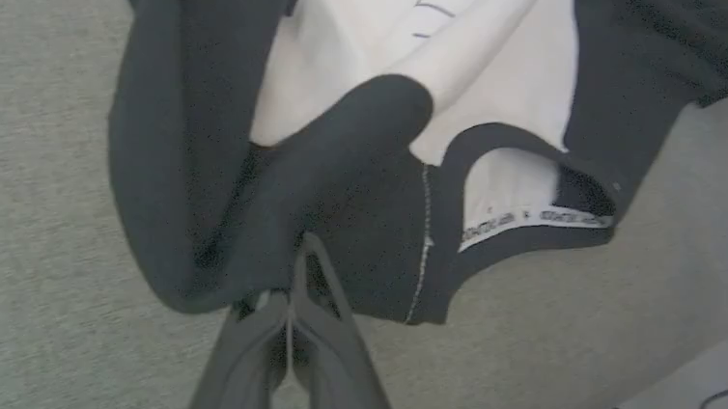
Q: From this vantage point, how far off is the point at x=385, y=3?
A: approx. 25.1cm
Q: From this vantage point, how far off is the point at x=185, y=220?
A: approx. 15.8cm
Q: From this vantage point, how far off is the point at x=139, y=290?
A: approx. 16.6cm
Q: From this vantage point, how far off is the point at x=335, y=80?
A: approx. 21.4cm
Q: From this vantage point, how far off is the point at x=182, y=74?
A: approx. 18.3cm
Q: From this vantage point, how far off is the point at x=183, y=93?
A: approx. 18.1cm
